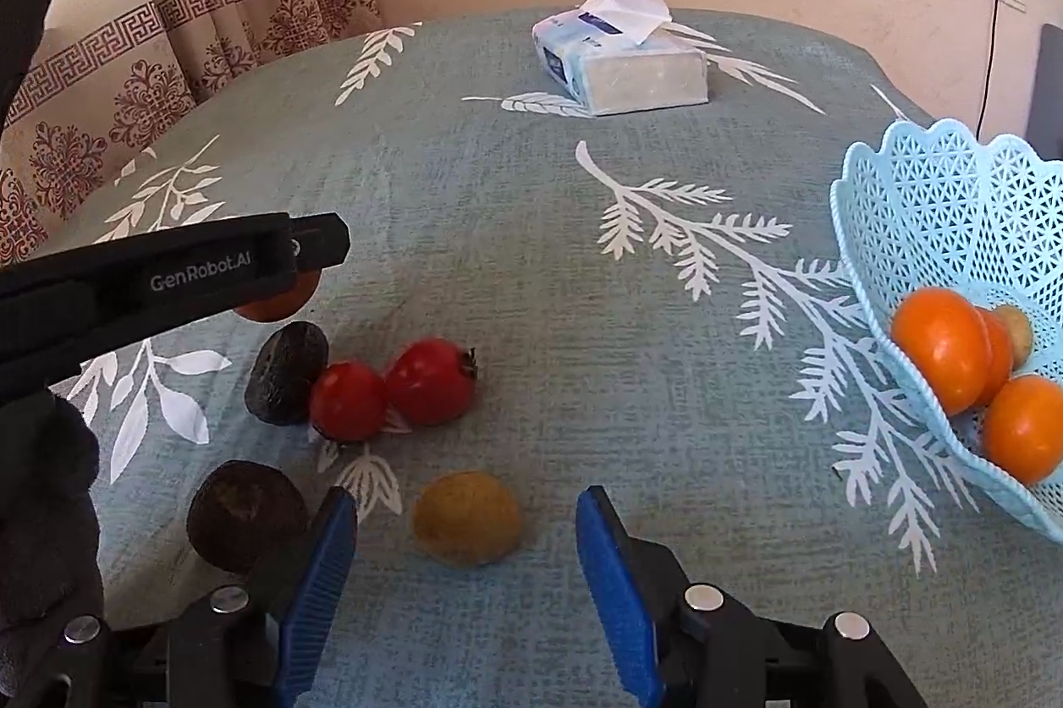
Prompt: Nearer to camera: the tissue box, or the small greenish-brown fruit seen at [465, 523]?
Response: the small greenish-brown fruit

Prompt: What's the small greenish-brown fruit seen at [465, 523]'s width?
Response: 2.9 centimetres

